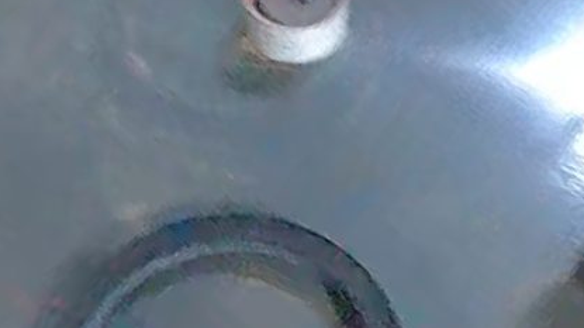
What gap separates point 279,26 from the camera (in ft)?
2.12

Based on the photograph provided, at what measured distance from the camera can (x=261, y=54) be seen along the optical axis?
2.104 ft

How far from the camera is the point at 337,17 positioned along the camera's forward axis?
650mm

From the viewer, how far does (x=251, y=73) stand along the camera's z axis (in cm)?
63.8
